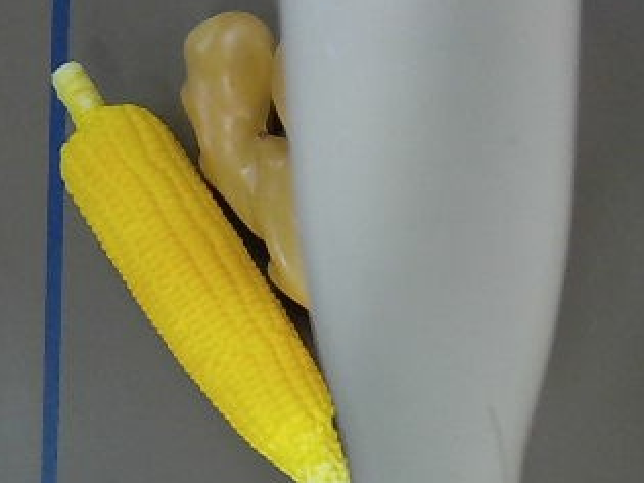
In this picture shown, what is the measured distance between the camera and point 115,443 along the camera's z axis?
445 mm

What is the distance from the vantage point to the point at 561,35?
0.394 feet

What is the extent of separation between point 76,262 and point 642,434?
264 mm

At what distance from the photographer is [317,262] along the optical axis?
12.0 centimetres

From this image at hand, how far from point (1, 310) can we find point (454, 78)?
40.4cm

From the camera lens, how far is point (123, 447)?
0.44 meters

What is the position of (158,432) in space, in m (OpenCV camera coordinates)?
(-0.075, 0.088, 0.431)

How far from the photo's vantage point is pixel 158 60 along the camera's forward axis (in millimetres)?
413

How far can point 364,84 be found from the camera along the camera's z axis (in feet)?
0.38

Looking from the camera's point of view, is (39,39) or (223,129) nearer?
(223,129)

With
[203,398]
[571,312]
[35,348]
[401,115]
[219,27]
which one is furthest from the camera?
[35,348]

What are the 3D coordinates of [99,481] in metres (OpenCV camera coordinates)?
(-0.108, 0.116, 0.452)

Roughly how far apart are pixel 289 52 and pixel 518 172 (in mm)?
34

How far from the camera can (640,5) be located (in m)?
0.32

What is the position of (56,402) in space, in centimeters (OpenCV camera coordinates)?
(-13.0, 7.8, 46.1)

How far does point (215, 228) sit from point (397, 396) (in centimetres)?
26.4

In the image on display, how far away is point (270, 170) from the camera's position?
0.36 meters

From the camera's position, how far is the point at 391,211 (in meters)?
0.11

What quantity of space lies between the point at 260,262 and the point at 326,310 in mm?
274

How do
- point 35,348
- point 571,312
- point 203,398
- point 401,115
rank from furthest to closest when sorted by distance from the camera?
point 35,348 → point 203,398 → point 571,312 → point 401,115

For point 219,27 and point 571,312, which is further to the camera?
point 219,27

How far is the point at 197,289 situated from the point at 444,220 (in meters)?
0.26

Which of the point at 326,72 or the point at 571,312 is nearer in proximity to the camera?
the point at 326,72
